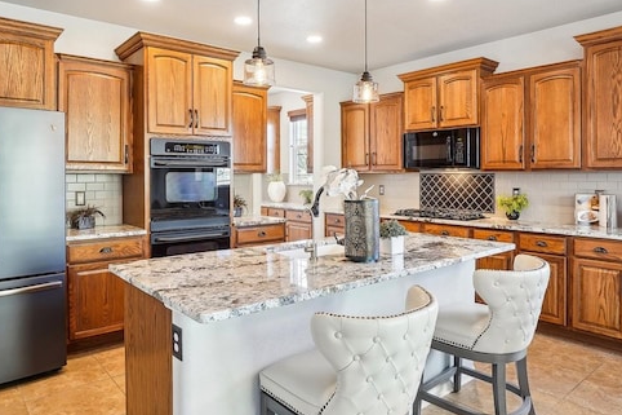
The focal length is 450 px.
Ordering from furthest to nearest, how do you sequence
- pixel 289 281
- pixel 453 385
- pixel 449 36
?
pixel 449 36
pixel 453 385
pixel 289 281

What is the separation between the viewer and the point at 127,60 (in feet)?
12.8

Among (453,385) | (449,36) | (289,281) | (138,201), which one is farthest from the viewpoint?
(449,36)

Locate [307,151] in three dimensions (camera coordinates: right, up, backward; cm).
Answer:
(-6, 89, -707)

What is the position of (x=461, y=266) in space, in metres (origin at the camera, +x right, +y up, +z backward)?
(0.97, -0.38, -2.95)

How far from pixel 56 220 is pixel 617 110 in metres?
4.31

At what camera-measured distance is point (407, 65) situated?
5535 millimetres

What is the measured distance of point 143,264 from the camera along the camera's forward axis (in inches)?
83.8

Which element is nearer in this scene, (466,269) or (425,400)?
(425,400)

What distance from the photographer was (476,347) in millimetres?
2222

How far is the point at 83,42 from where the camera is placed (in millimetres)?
3764

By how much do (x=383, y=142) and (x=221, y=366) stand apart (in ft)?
13.6

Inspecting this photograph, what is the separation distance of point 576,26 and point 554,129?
99 centimetres

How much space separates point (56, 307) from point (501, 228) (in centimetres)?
367

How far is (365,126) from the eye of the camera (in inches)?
222

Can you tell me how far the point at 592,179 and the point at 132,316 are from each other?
4069mm

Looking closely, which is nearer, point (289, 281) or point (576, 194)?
point (289, 281)

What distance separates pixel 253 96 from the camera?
186 inches

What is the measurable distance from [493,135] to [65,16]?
13.4ft

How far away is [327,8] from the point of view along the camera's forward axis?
11.8 ft

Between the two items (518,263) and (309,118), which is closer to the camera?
(518,263)

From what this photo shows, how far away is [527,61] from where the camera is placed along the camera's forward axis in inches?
175

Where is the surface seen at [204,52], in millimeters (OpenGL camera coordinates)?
(-948, 1378, -3867)
